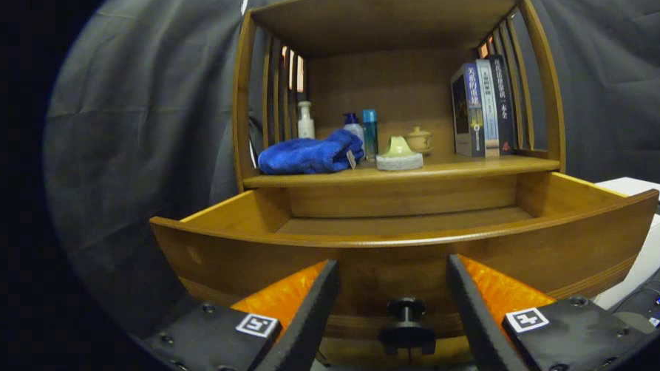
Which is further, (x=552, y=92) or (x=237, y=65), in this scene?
(x=237, y=65)

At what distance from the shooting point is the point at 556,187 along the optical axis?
247mm

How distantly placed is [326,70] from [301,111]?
0.687 feet

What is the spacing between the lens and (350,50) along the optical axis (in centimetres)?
63.5

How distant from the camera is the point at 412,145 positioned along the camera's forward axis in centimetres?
58.5

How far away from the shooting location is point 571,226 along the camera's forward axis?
0.365 feet

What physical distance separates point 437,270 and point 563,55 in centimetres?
157.4

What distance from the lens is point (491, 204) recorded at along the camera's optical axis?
1.344 ft

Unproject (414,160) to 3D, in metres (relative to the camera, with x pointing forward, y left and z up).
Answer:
(0.367, -0.135, 0.045)

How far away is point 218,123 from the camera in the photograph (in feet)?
3.514

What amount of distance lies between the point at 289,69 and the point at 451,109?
48.9 centimetres

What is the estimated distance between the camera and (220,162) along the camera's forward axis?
1.095m

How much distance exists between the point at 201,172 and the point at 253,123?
1.364 feet

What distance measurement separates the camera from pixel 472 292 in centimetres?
9.4

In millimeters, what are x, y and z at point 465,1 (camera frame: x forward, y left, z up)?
(297, -248, 444)

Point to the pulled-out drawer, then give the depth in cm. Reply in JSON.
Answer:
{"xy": [423, 247], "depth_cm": 14.3}

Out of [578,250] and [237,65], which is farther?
[237,65]

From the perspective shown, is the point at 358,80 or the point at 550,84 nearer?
the point at 550,84
